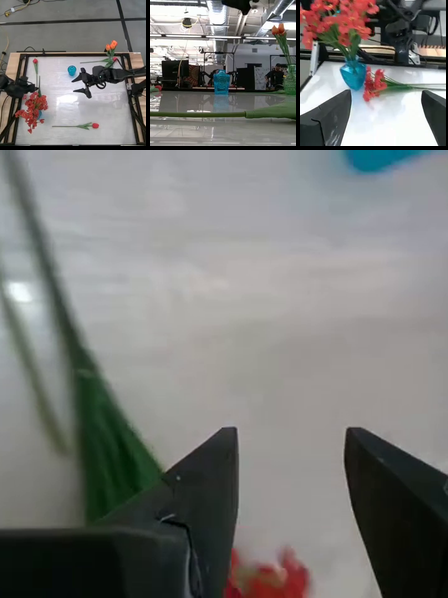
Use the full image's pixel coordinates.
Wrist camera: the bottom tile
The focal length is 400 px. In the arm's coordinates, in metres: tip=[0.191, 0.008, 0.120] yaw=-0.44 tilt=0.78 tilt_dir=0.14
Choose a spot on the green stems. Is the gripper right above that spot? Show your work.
Green stems: at (65, 321)
Where the gripper would land: (119, 425)
Gap right in the image ~ -0.027 m
Gap up in the image ~ 0.052 m
Image right, in the arm's axes = (cos(yaw), sin(yaw)) = (cos(-0.44), sin(-0.44)) = (0.905, -0.426)
Image up, in the arm's axes = (-sin(yaw), cos(yaw)) = (0.426, 0.905)
Move = gap right * image right + gap up * image up = -0.027 * (0.905, -0.426) + 0.052 * (0.426, 0.905) = (-0.002, 0.059) m
Target = tip + move = (0.191, 0.008) + (-0.002, 0.059) = (0.189, 0.067) m
Length of the move = sqrt((-0.002)**2 + 0.059**2) = 0.059 m
Lined up (within 0.02 m)? 0.059 >= 0.02, so no
